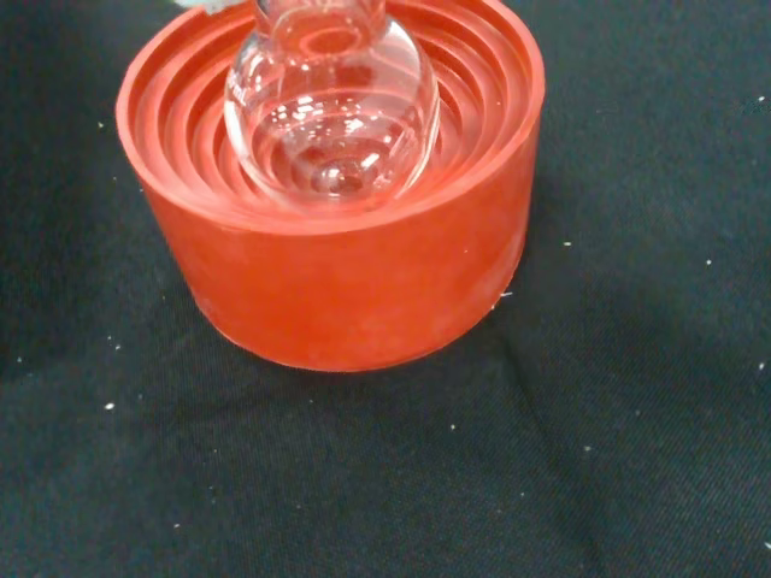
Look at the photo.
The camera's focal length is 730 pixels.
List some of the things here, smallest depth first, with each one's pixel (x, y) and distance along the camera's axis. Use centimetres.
- red round flask stand: [399, 282], 15.1 cm
- clear glass flask: [331, 106], 15.5 cm

